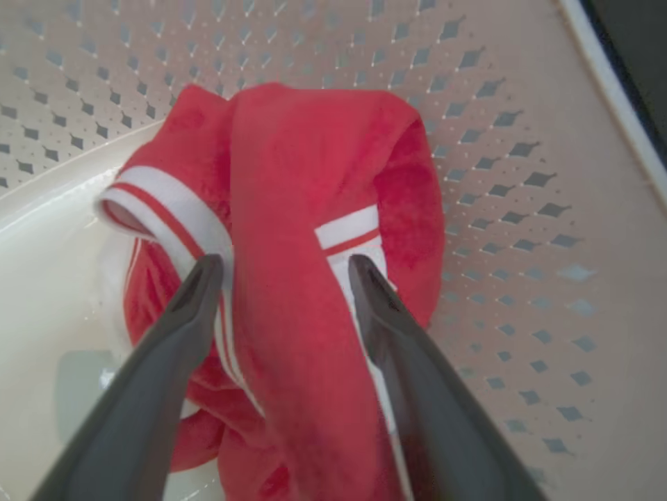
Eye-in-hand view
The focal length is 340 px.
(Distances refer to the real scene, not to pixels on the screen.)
What is the distance between the spot at pixel 160,34 and the spot at pixel 132,131, measured point to point? Tell me briefly. About 5.6 centimeters apart.
Please tell me the depth of the spot at pixel 132,131 as seen from the camera. Tell me briefly. Somewhere near 15.9 centimeters.
For this image, determine the depth of the spot at pixel 503,323. Tell me briefly. It's 15.5 centimeters away.
What's the camera's distance to the spot at pixel 186,57? Tell me briefly. Its depth is about 13.9 centimeters.
For this photo, is the spot at pixel 248,41 or the spot at pixel 160,34 closer to the camera? Tell me briefly. The spot at pixel 160,34.
